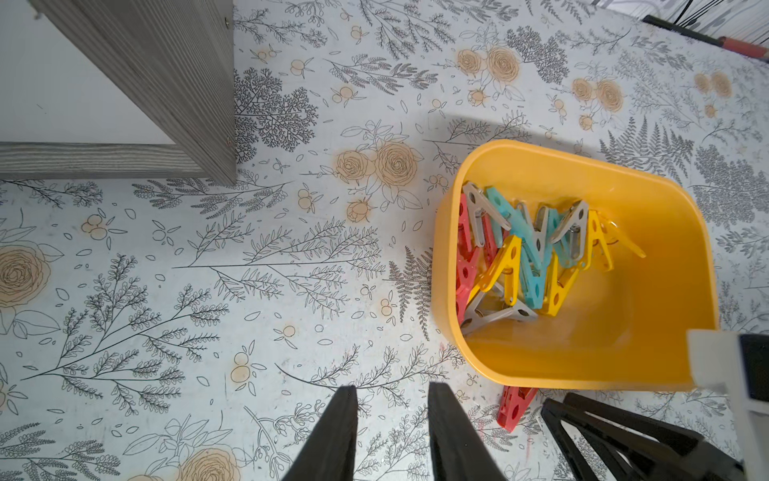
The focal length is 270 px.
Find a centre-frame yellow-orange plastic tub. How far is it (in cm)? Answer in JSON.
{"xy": [612, 343], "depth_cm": 26.7}
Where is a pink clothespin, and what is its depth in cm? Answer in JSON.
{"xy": [466, 266], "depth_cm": 23.1}
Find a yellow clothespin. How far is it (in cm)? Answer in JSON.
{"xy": [559, 284], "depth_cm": 25.5}
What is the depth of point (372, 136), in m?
0.248
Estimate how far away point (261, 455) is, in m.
0.192
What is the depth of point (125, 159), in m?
0.180
